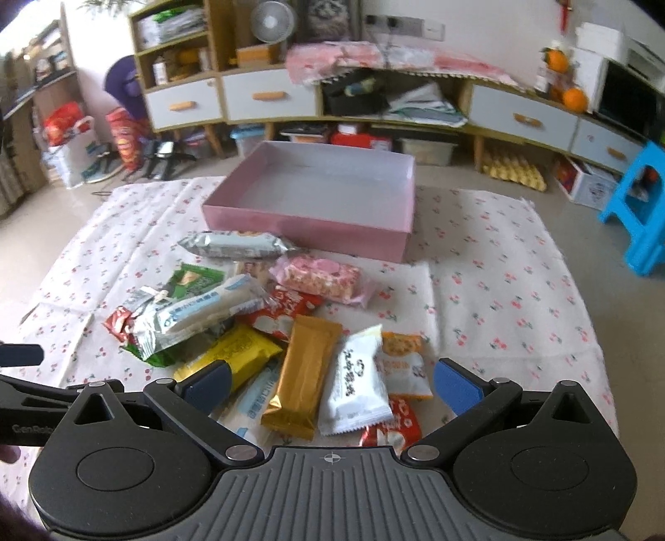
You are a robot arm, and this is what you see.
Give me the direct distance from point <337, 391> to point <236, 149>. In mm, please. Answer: My estimate is 1300 mm.
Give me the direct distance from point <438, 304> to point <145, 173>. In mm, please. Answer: My estimate is 1407 mm.
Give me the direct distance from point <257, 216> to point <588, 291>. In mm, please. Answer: My estimate is 947 mm.
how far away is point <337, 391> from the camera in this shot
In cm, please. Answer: 22.4 cm or so.
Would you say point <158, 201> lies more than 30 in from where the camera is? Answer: no
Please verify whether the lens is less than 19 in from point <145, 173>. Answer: no
